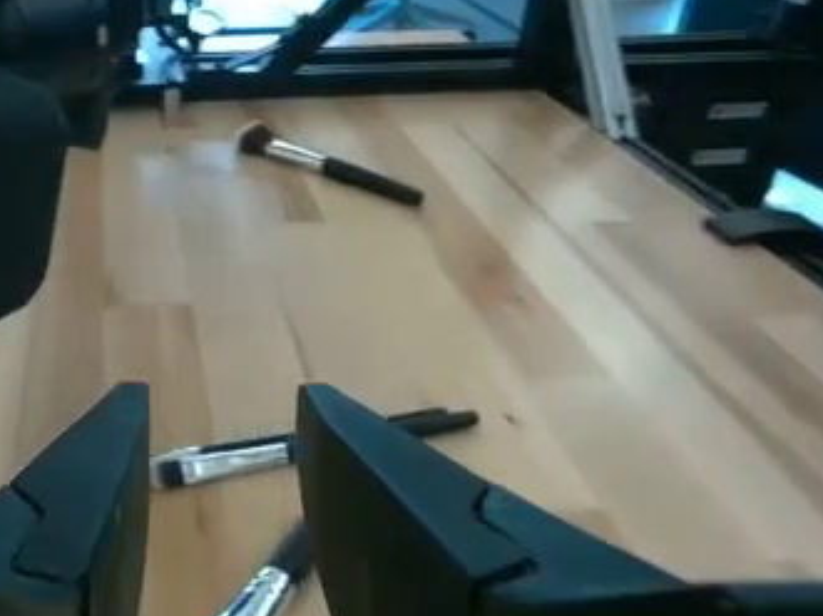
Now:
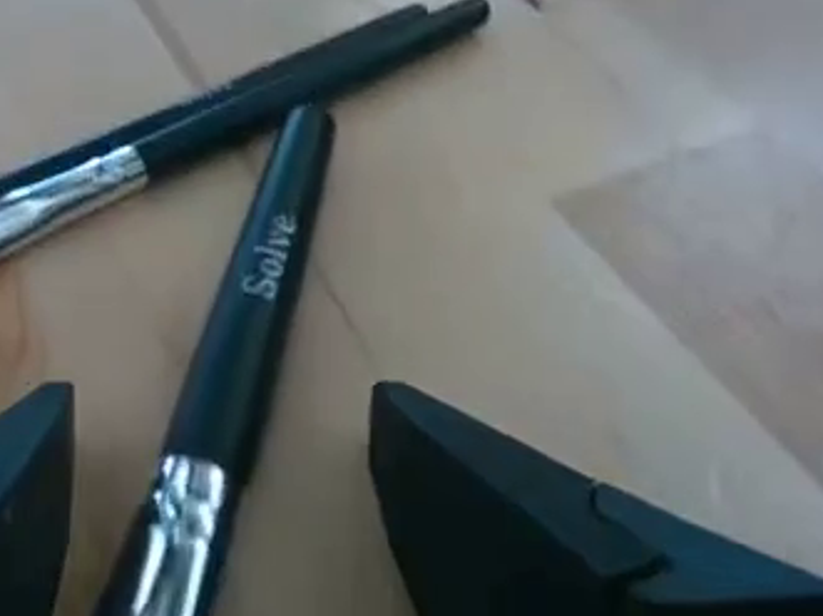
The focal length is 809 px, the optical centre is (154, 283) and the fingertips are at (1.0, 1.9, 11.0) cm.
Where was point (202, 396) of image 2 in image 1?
[285, 547]
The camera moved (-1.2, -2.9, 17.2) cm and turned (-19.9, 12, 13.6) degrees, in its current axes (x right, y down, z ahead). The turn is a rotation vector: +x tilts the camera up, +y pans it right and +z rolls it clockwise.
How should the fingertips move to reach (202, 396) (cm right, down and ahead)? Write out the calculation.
Same point in image 1: (285, 547)
Lens distortion: small
Corrected for the turn = (285, 547) rotated by (19.9, -12, -13.6) degrees = (135, 241)
Parallax in y = 241 - 396 = -155 px
Pixels from centre = 241 - 283 = -42 px
Depth = (focal length · move down - pixels from centre · move ahead) / parallax = (809 · (-2.9) - (-42) · 17.2) / (-155) = (-2346.1 - (-722.4)) / (-155) = -1623.7 / (-155) = 10.5 cm
Right of the camera = (x - centre x) · depth / focal length = (202 - 154) · 10.5 / 809 = 0.6 cm
Down from the camera = (y - centre y) · depth / focal length = (396 - 283) · 10.5 / 809 = 1.5 cm
Offset = (right, down, depth) - fingertips = (0.6, 1.5, 10.5) - (1.0, 1.9, 11.0) = (-0.4, -0.4, -0.5) cm
Would closing now pinch that exact spot? yes
